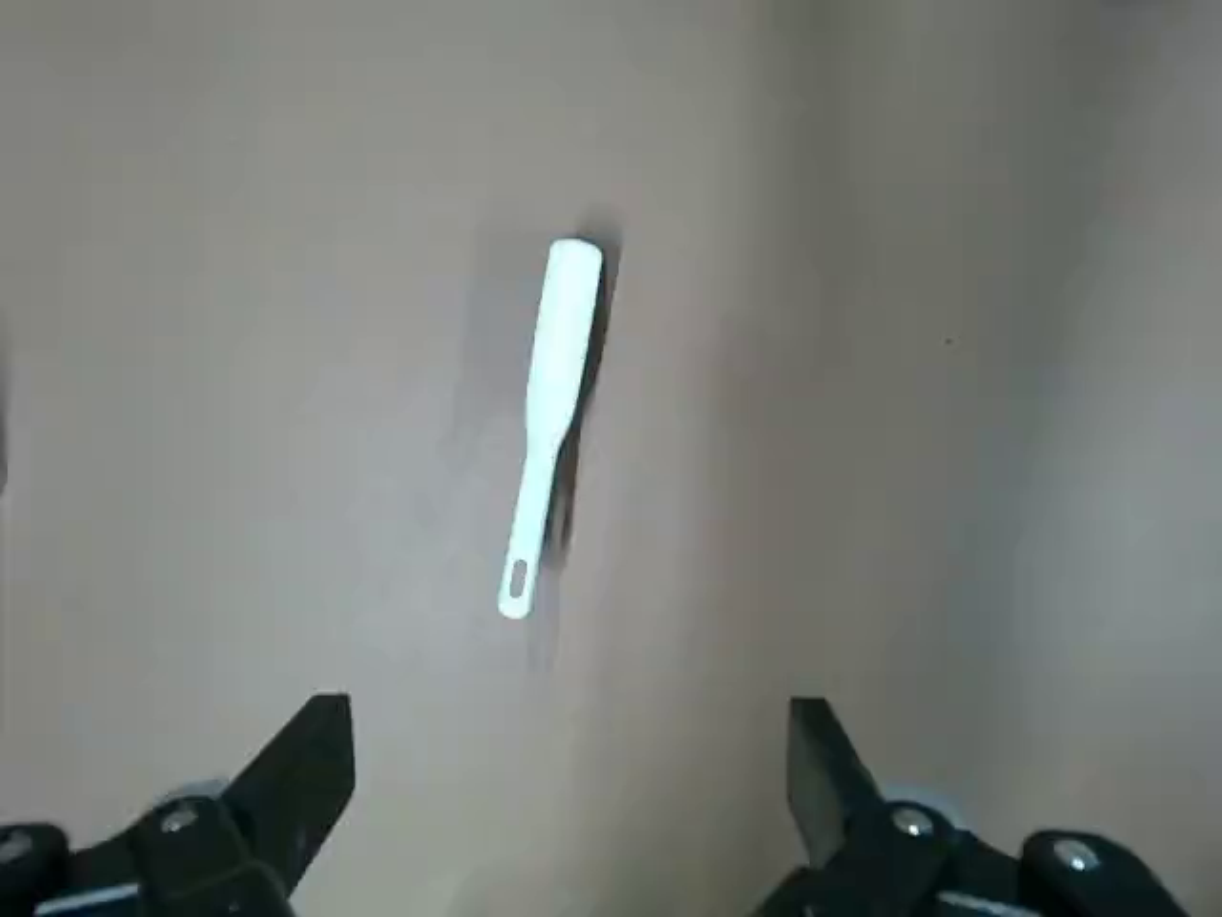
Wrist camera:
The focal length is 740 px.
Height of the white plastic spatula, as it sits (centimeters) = 7.2
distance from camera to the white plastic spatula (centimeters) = 51.4
